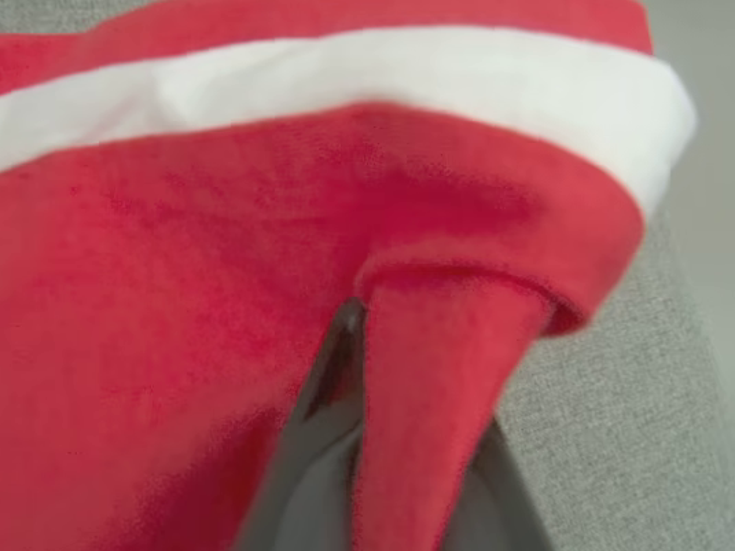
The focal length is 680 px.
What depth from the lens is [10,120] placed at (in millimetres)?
155

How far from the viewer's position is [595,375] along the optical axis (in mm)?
204

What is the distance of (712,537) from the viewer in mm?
208

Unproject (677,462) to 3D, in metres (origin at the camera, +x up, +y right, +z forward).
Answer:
(-0.058, 0.096, 0.210)

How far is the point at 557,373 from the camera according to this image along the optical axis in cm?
19.9

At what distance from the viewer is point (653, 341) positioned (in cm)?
21.4

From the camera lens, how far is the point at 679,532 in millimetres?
205

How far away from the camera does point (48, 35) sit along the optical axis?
161 millimetres

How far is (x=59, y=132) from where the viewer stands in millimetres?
156

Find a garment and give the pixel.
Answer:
[4, 359]
